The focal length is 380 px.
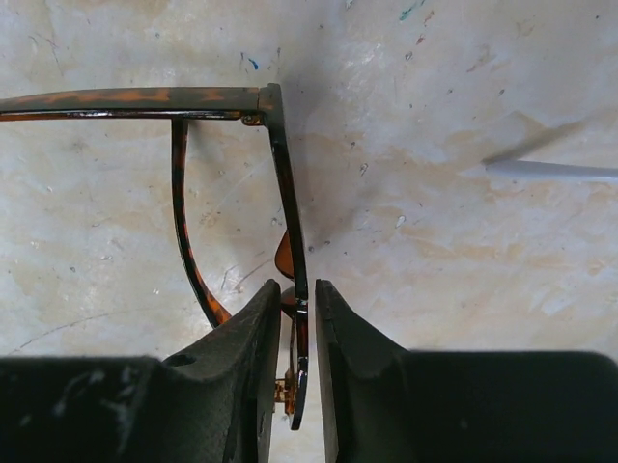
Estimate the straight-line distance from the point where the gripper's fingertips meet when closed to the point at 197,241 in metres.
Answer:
0.048

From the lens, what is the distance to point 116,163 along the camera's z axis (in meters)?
0.136

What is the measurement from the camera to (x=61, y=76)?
118 millimetres

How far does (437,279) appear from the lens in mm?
179

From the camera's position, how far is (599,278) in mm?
184

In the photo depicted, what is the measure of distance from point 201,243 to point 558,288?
0.570ft

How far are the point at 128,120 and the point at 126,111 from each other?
3.8cm

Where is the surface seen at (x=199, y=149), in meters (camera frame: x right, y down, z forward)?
(-0.039, -0.030, 0.135)

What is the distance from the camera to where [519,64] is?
122 millimetres

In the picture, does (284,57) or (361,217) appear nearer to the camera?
(284,57)

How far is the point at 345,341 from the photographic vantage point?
0.085 m

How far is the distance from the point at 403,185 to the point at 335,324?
72mm

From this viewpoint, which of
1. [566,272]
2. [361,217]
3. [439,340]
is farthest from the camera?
[439,340]

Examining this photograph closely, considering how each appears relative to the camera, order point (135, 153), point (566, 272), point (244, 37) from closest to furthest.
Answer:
point (244, 37)
point (135, 153)
point (566, 272)

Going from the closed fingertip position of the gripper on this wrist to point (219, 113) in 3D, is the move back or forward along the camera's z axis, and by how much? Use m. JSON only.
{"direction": "back", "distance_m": 0.054}

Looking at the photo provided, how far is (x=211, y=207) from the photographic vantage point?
14.9 cm

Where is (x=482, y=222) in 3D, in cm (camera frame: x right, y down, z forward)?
(7.4, -0.5, 16.0)

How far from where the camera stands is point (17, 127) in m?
0.127

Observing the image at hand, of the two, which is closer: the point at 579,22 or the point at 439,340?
the point at 579,22

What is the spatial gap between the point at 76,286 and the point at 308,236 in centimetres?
10.9

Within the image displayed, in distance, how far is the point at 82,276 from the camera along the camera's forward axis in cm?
16.7

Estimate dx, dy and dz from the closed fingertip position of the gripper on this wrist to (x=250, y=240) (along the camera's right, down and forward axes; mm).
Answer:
(-21, -18, 11)

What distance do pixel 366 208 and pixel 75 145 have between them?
0.358 ft

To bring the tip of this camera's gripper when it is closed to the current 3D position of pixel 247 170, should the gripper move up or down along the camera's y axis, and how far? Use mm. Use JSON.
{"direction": "up", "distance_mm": 44}

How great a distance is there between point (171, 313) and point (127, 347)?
3.8cm

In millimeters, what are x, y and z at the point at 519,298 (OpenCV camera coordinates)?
(106, 32, 189)

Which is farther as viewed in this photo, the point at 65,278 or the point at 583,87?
the point at 65,278
